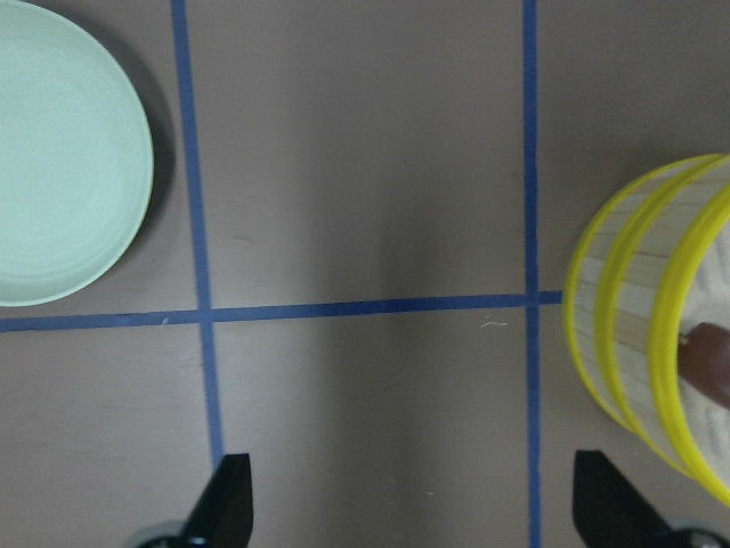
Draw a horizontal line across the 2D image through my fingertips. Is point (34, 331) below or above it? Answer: above
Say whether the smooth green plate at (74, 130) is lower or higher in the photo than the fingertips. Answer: higher
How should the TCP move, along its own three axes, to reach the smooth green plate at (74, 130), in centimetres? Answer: left: 21.7, up: 13.6, forward: 22.2
